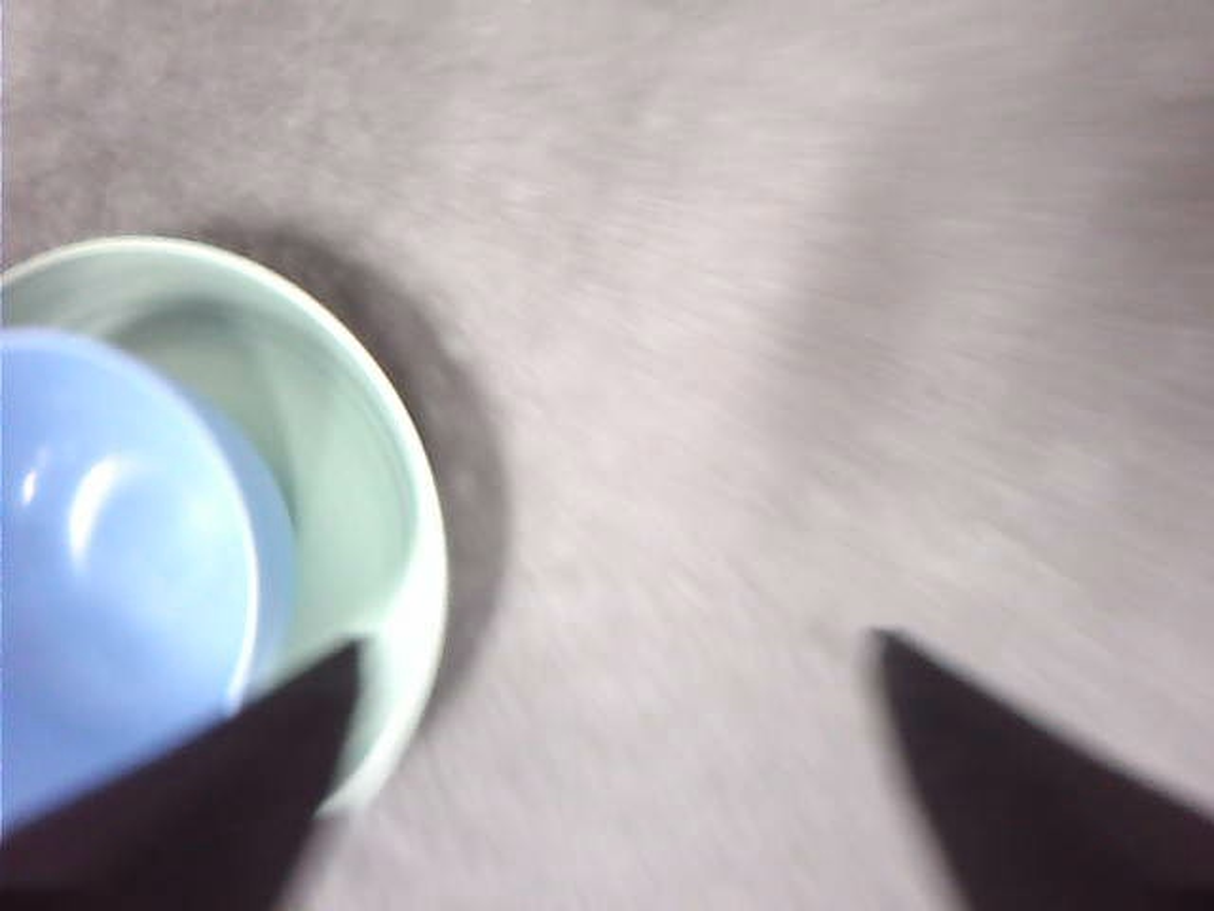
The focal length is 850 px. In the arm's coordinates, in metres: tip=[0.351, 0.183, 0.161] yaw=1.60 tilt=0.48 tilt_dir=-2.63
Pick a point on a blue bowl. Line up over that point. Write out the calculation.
Blue bowl: pixel (148, 560)
Going straight down, the gripper lands at: (728, 576)
Error right in the image ~ -0.184 m
Error up in the image ~ 0.001 m
Image right, in the arm's axes = (cos(yaw), sin(yaw)) = (cos(1.60), sin(1.60)) = (-0.029, 1.000)
Image up, in the arm's axes = (-sin(yaw), cos(yaw)) = (-1.000, -0.029)
Move = error right * image right + error up * image up = -0.184 * (-0.029, 1.000) + 0.001 * (-1.000, -0.029) = (0.004, -0.184) m
Goal = tip + move = (0.351, 0.183) + (0.004, -0.184) = (0.355, -0.001) m
Distance to move = sqrt(0.004**2 + (-0.184)**2) = 0.184 m
Lined up before moving (within 0.02 m)? 0.184 >= 0.02, so no
